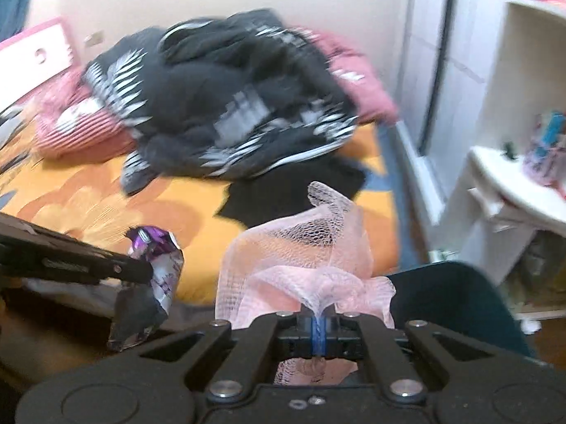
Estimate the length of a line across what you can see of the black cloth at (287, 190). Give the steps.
Real size ≈ 28.3 cm
Opposite edges: (219, 209), (361, 170)
Size in pixels = √((361 − 219)² + (209 − 170)²) = 147 px
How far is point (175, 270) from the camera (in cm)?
25.9
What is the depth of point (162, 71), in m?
0.575
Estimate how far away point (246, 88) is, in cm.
58.4
